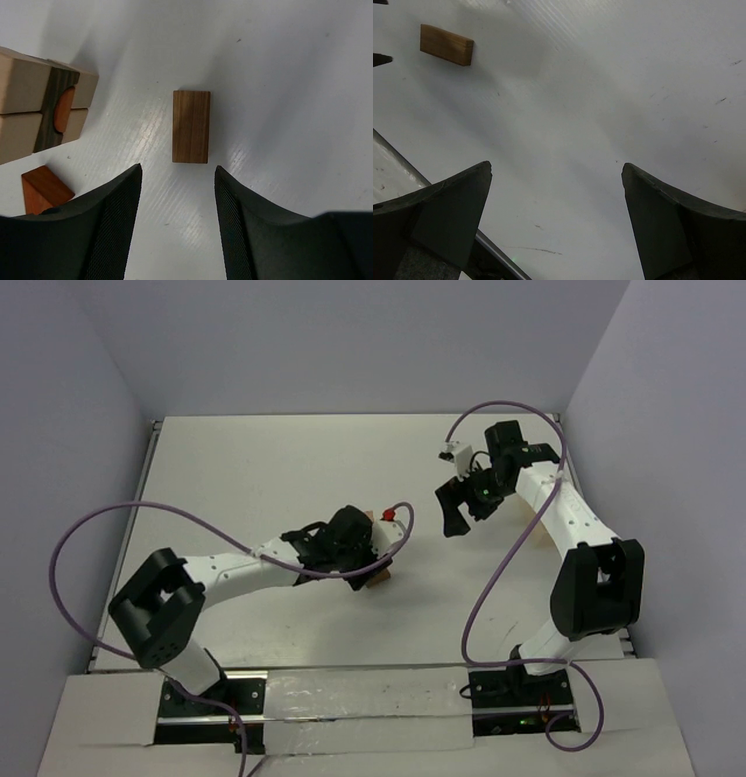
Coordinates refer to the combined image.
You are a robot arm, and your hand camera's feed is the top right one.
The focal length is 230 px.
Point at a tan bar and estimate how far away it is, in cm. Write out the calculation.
Location: (447, 44)
Endpoints: (420, 36), (472, 54)
Apparent size = sqrt((472 - 420)^2 + (54 - 36)^2) = 55 px
Real size: about 6.2 cm
Distance from the camera = focal length * real size / apparent size = 230 * 6.2 / 55 = 25.9 cm
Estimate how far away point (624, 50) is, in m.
0.230
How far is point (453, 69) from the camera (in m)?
0.280
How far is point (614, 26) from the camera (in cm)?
22.4
